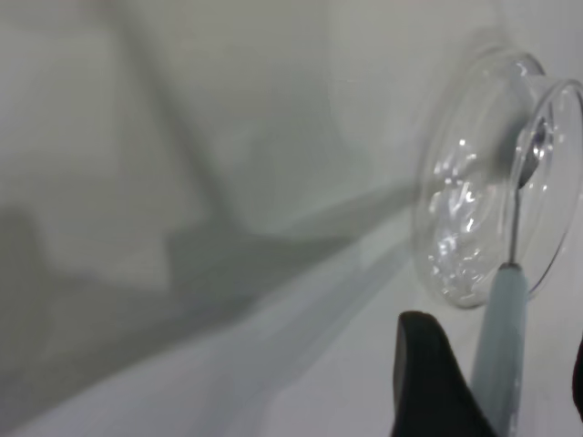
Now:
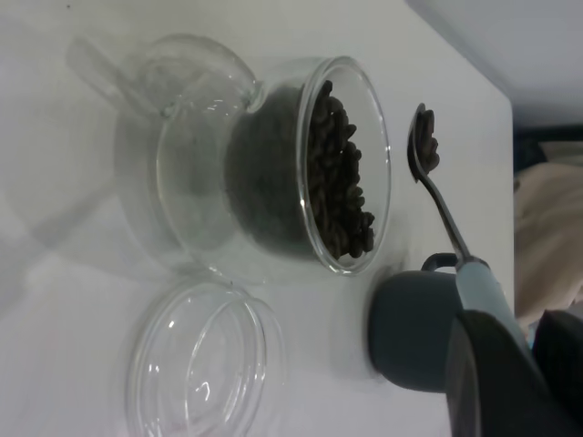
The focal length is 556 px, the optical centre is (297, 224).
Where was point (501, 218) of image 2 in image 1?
out of view
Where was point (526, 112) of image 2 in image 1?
out of view
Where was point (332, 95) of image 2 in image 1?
out of view
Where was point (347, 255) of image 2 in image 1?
out of view
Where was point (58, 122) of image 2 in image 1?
out of view
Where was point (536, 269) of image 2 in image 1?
out of view
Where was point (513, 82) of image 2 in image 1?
out of view
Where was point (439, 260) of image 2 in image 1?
out of view
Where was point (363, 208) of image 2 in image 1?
out of view
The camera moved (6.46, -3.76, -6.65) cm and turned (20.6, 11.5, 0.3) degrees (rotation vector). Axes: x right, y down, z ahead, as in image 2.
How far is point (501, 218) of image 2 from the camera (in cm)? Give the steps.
Same point in image 1: out of view, so can't triangulate
Depth by eye ~ 86.6 cm
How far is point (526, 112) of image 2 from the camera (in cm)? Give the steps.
Same point in image 1: out of view, so can't triangulate
Depth by eye ~ 98.2 cm
